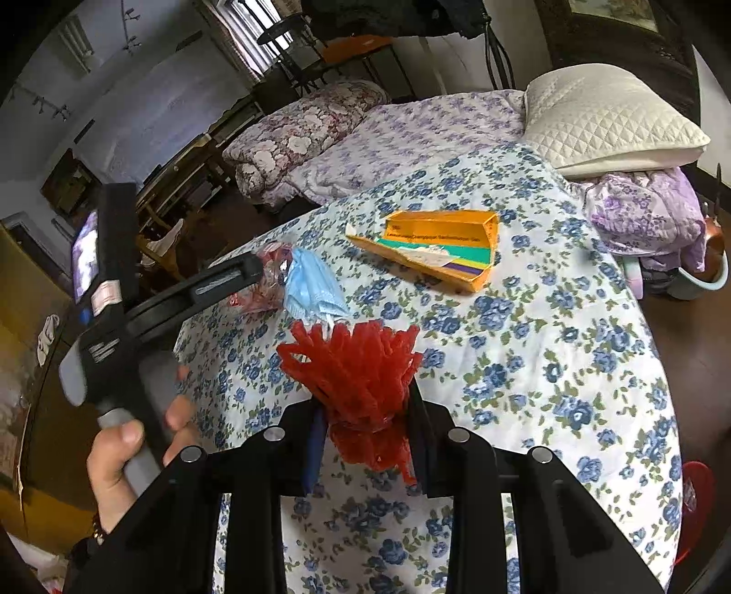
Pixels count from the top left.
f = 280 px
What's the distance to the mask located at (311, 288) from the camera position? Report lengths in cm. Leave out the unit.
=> 20.5
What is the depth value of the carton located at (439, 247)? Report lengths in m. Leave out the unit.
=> 0.192
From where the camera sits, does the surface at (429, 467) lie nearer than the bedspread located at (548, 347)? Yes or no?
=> Yes.
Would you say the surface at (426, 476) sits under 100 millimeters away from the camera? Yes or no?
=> Yes.
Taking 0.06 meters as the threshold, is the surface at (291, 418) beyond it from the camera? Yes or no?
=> Yes.
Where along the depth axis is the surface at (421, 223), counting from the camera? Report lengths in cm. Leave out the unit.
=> 20.4
